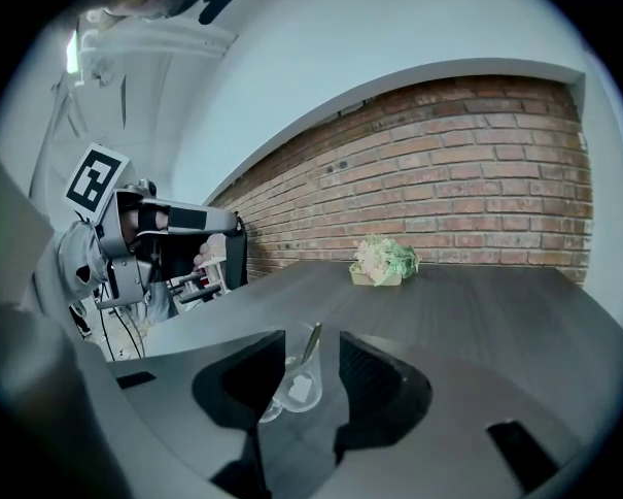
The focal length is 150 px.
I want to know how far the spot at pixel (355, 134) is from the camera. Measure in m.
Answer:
0.561 meters.
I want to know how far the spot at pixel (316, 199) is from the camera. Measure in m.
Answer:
0.764 meters.
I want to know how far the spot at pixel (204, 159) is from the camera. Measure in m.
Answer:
1.265 meters.
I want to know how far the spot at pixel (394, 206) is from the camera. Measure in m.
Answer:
0.550 meters.
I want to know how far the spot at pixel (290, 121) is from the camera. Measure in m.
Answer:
0.576 meters.
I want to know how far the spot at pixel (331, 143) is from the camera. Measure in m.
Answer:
0.638 meters.
